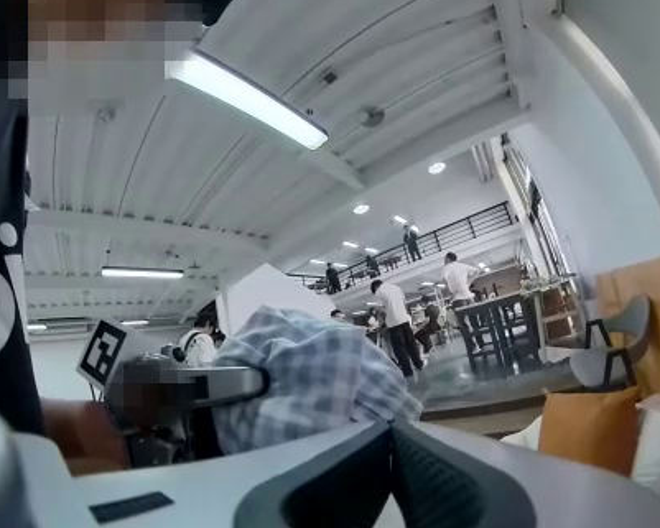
Question: Kindly provide the distance between the surface at (463,125) and the surface at (441,127). Round it.
Answer: 0.2 m

Question: Please report the distance between the lens and the cloth at (302,369). Round it.
Answer: 0.2 m

Question: Is the surface at (165,245) nearer to the camera than the surface at (441,127), or the other way round?
Answer: the surface at (441,127)

